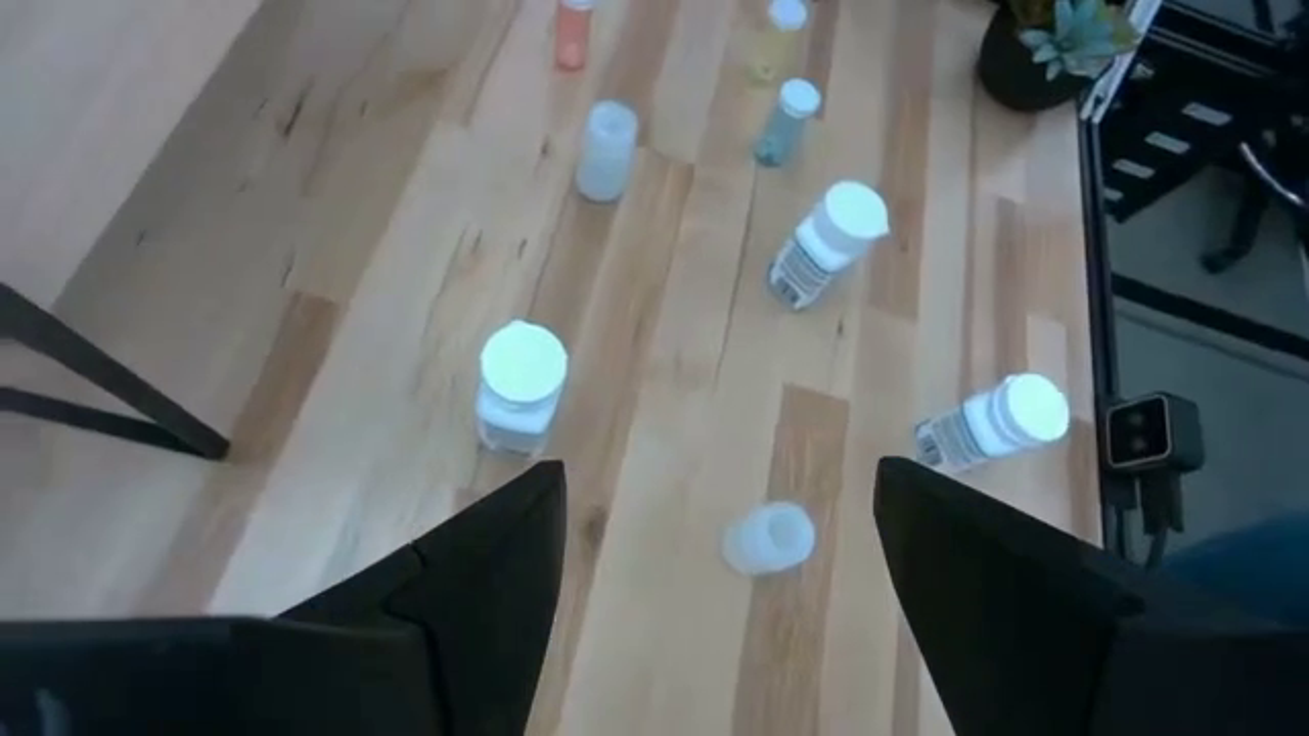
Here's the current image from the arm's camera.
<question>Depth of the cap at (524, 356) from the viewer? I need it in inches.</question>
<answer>11.8</answer>
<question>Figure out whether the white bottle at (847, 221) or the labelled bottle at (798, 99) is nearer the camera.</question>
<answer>white bottle</answer>
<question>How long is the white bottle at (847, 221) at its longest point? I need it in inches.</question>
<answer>3.4</answer>
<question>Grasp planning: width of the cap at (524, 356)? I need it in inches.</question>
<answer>1.5</answer>
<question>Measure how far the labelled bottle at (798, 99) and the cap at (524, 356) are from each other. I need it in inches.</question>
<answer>10.4</answer>
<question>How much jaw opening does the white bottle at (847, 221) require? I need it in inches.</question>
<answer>1.5</answer>
